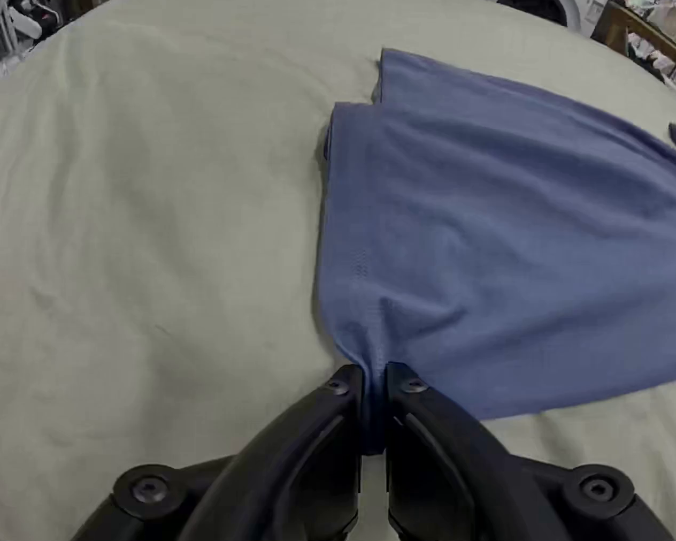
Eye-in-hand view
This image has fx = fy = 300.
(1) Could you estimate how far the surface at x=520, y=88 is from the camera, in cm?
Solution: 18.3 centimeters
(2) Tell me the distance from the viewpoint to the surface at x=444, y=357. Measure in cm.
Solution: 12.4 centimeters
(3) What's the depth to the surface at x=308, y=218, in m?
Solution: 0.146 meters
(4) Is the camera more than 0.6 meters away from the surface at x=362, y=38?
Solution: no
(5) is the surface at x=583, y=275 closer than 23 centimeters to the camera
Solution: yes
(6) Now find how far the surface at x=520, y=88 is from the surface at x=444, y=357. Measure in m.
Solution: 0.216 meters
